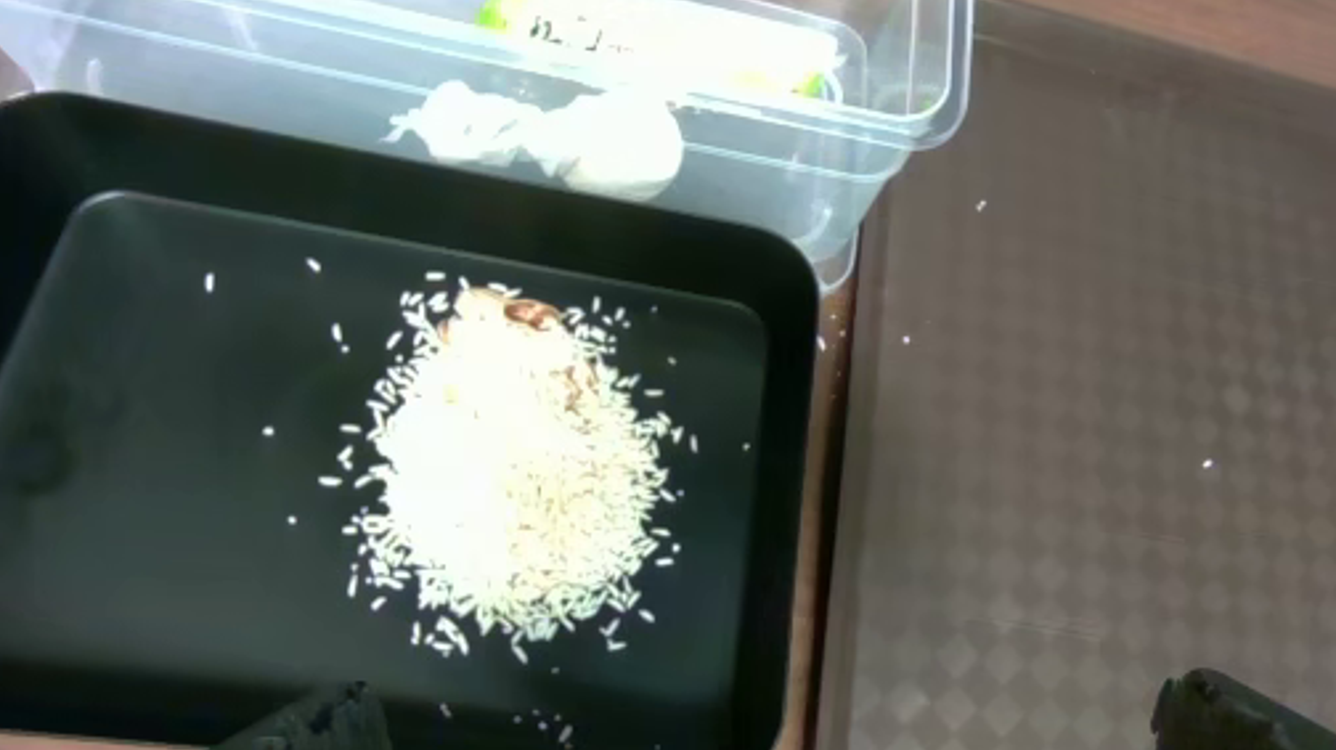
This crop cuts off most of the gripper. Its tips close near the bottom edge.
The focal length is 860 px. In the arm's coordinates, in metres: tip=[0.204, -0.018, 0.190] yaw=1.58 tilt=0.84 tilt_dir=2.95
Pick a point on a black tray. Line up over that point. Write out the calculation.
Black tray: pixel (133, 610)
Going straight down, the gripper lands at: (627, 736)
Error right in the image ≈ -0.153 m
Error up in the image ≈ 0.033 m
Image right, in the arm's axes = (cos(yaw), sin(yaw)) = (cos(1.58), sin(1.58)) = (-0.009, 1.000)
Image up, in the arm's axes = (-sin(yaw), cos(yaw)) = (-1.000, -0.009)
Move = error right * image right + error up * image up = -0.153 * (-0.009, 1.000) + 0.033 * (-1.000, -0.009) = (-0.032, -0.153) m
Target = tip + move = (0.204, -0.018) + (-0.032, -0.153) = (0.172, -0.171) m
Length of the move = sqrt((-0.032)^2 + (-0.153)^2) = 0.156 m
Lined up already (within 0.02 m)? 0.156 >= 0.02, so no
